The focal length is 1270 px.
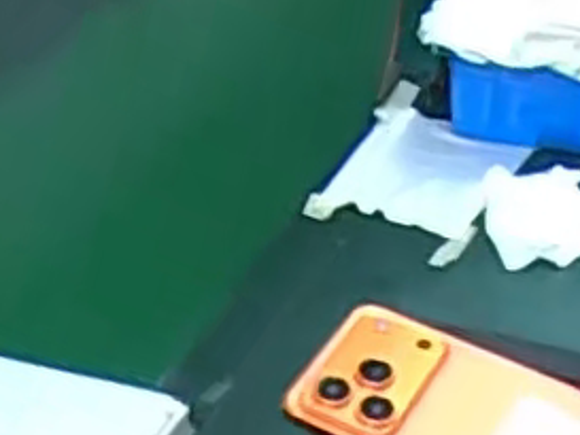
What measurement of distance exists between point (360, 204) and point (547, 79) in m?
0.133

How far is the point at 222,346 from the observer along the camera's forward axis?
0.609 metres

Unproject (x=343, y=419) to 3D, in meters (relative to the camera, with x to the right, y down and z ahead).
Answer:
(0.022, 0.082, 0.517)

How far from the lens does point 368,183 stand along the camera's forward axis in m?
0.757

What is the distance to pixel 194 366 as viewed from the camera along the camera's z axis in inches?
23.74

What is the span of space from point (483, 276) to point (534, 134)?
0.144 meters

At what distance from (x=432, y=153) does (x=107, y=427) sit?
0.960 feet

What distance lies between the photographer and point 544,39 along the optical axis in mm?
692

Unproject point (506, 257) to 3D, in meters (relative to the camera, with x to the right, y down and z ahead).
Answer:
(0.117, 0.022, 0.684)

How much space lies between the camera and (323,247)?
682 millimetres

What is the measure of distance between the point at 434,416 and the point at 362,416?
0.101 ft

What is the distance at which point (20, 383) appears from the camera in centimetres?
59.0

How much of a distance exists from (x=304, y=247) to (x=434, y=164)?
0.388ft

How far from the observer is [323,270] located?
0.659m

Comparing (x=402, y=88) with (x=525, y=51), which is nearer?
(x=525, y=51)

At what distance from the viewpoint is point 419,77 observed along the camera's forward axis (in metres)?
0.798

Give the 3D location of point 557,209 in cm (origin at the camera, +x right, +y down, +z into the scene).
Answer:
(14.9, -0.5, 70.1)

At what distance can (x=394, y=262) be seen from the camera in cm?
66.5

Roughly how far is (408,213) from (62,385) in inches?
9.78
